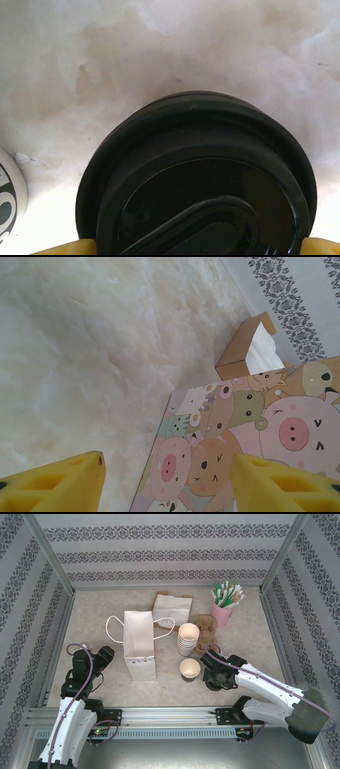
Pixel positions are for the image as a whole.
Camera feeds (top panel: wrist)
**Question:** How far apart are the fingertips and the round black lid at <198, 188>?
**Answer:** 2.5 centimeters

